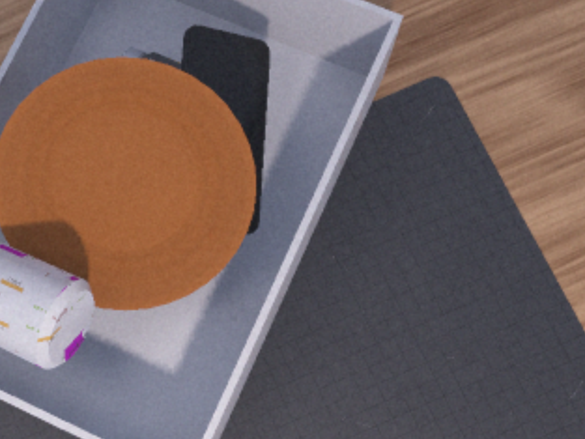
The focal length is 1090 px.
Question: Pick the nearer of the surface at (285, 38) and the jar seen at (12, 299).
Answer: The jar seen at (12, 299).

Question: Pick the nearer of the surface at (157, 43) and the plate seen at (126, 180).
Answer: The plate seen at (126, 180).

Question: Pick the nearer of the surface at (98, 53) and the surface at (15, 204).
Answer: The surface at (15, 204).

